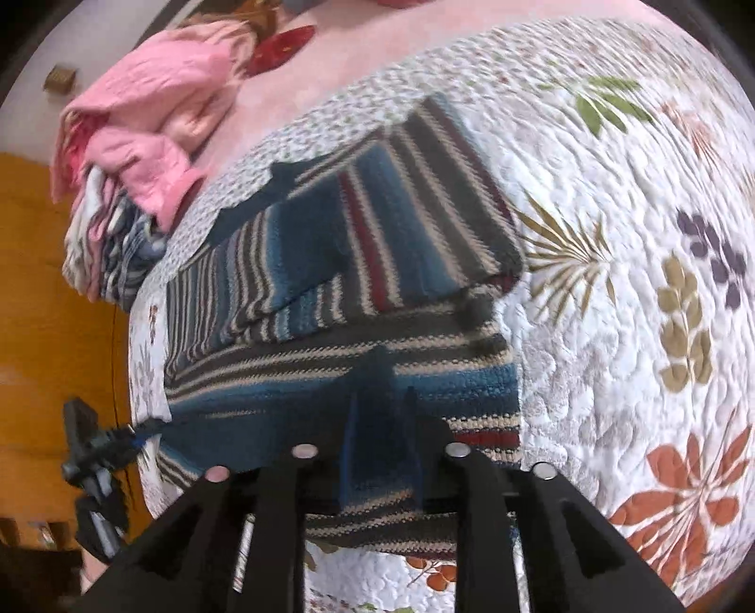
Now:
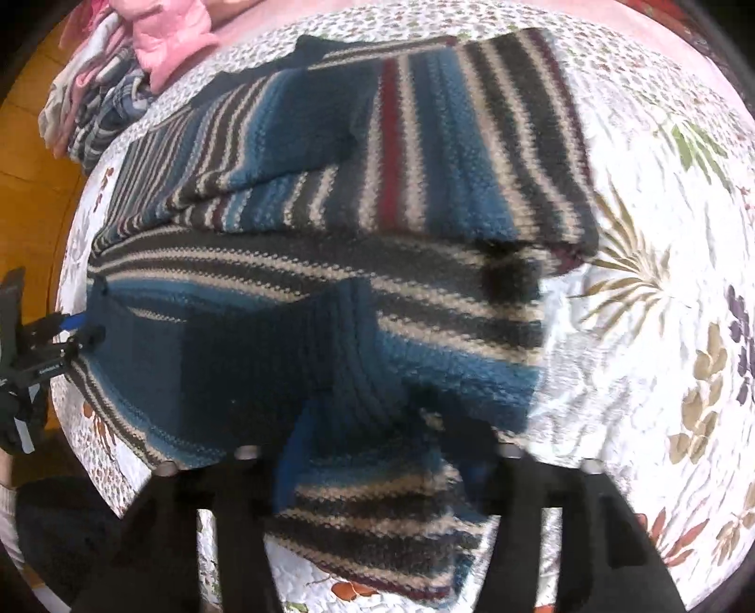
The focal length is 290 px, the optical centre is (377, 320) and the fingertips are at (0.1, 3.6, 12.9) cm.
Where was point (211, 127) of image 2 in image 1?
[237, 264]
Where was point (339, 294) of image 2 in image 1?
[370, 361]
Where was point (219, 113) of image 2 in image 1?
[238, 252]
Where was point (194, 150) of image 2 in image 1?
[230, 285]
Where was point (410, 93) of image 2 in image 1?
[366, 199]
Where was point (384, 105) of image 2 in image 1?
[352, 216]
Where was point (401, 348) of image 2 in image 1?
[418, 382]
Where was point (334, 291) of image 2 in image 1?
[365, 360]
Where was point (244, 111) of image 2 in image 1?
[258, 247]
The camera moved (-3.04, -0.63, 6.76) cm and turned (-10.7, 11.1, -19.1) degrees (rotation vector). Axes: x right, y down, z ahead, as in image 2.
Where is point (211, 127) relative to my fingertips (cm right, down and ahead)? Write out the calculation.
Match in image 1: (237, 264)
Lens distortion: too large to triangulate
Depth by eye ~ 18.0 cm
Right of the camera ~ -14.5 cm
Down from the camera ~ -16.9 cm
From the fingertips = (right, down, depth) - fingertips = (-14.5, -16.9, 18.0) - (0.1, 3.6, 12.9) = (-14.6, -20.5, 5.1) cm
Between the fingers? no
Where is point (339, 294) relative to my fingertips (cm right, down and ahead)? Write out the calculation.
Match in image 1: (370, 361)
Lens distortion: small
Without the rotation = (370, 361) rotated by (10.7, -11.1, 19.1) degrees = (310, 294)
Parallax in x = 310 - 339 = -29 px
Pixels from centre = 310 - 377 = -67 px
Depth = (focal length * move right - pixels from centre * move ahead) / parallax = (290 * (-3.04) - (-67) * 6.76) / (-29) = (-881.6 - (-452.92)) / (-29) = -428.68 / (-29) = 14.8 cm
Right of the camera = (x - centre x) * depth / focal length = (339 - 377) * 14.8 / 290 = -1.9 cm
Down from the camera = (y - centre y) * depth / focal length = (294 - 320) * 14.8 / 290 = -1.3 cm
From the fingertips = (right, down, depth) - fingertips = (-1.9, -1.3, 14.8) - (0.1, 3.6, 12.9) = (-2.0, -4.9, 1.9) cm
Between the fingers? no
